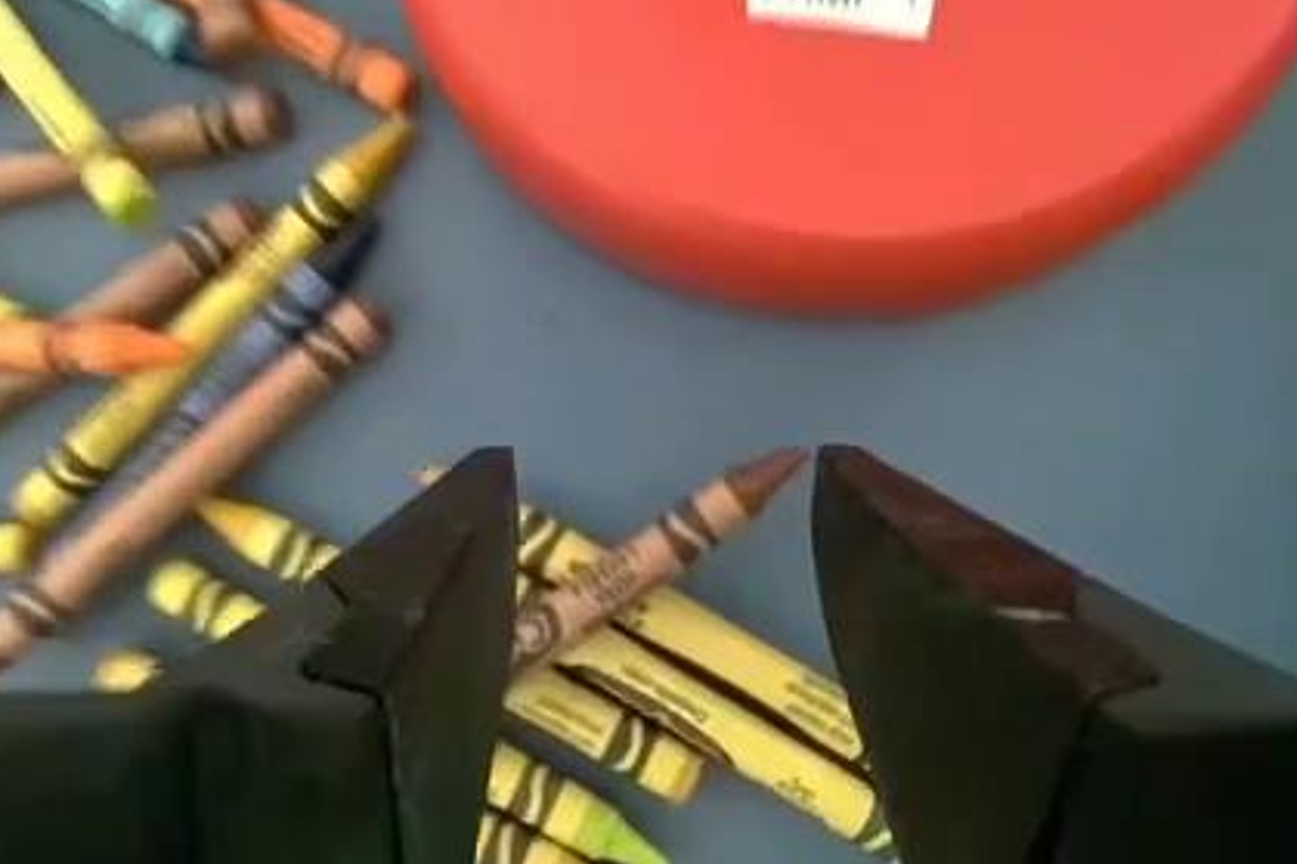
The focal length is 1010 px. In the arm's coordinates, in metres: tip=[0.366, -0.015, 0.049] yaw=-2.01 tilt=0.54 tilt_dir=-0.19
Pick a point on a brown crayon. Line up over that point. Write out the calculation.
Brown crayon: at (654, 555)
Spot straight below the gripper: (692, 503)
Offset right in the picture ≈ -0.006 m
Offset up in the picture ≈ -0.008 m
Picture right, in the arm's axes = (cos(yaw), sin(yaw)) = (cos(-2.01), sin(-2.01)) = (-0.425, -0.905)
Picture up, in the arm's axes = (-sin(yaw), cos(yaw)) = (0.905, -0.425)
Move = offset right × picture right + offset up × picture up = -0.006 × (-0.425, -0.905) + (-0.008) × (0.905, -0.425) = (-0.005, 0.009) m
Target = tip + move = (0.366, -0.015) + (-0.005, 0.009) = (0.361, -0.006) m
Length of the move = √((-0.005)² + 0.009²) = 0.010 m
Already lined up (within 0.02 m)? 0.010 < 0.02, so yes
